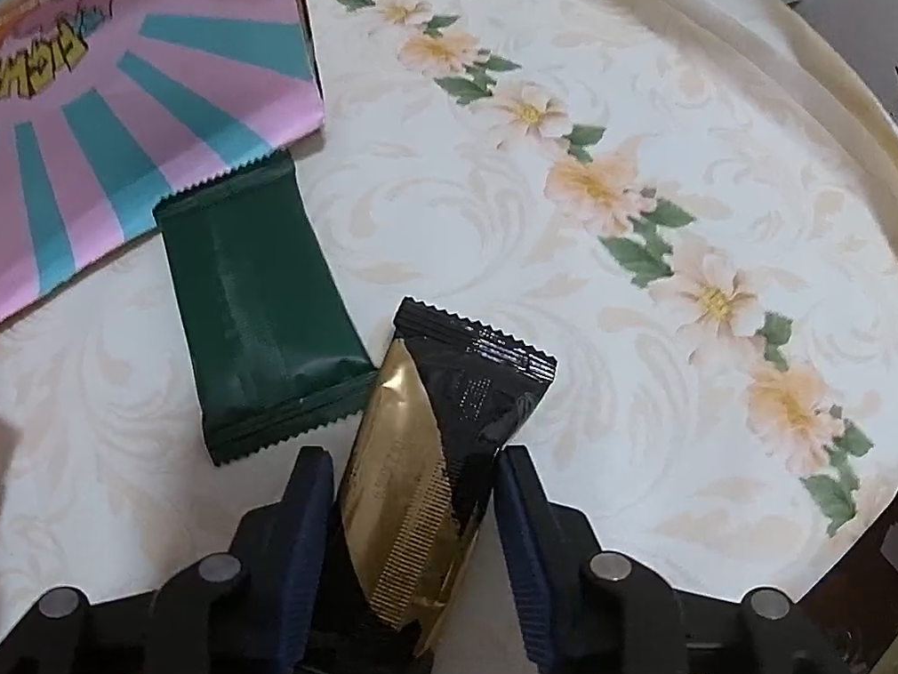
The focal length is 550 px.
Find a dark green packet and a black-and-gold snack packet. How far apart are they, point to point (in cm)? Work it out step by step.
Dark green packet: at (282, 363), depth ≈ 14.9 cm
Black-and-gold snack packet: at (454, 387), depth ≈ 12.5 cm
Difference in the image plane ≈ 4.6 cm
Depth difference = 14.9 - 12.5 = 2.4 cm
Straight-line distance = √(difference in the image plane² + depth difference²) = √(4.6² + 2.4²) = 5.2 cm
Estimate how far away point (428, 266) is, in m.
0.167
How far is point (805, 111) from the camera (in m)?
0.178
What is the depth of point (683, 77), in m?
0.205
